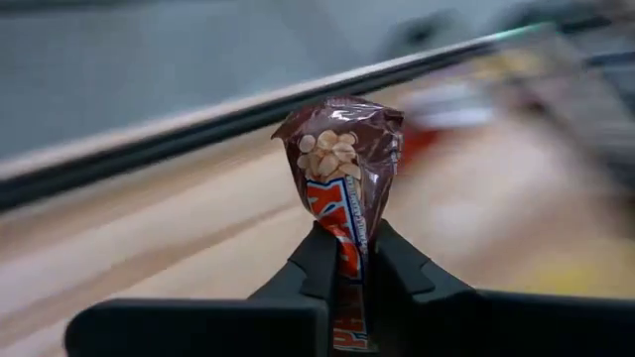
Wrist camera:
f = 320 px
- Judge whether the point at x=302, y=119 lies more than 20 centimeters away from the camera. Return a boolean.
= False
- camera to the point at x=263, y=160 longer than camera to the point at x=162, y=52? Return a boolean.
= False
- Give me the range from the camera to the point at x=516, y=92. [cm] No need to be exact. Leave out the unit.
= 64
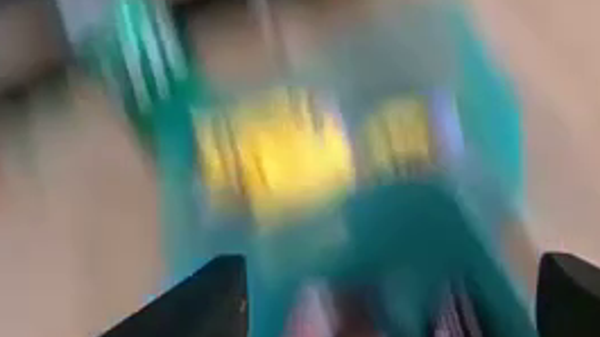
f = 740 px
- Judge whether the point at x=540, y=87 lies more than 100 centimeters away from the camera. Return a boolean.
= False
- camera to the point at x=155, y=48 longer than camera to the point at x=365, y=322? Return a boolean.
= True
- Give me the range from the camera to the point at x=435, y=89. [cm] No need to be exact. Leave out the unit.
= 46
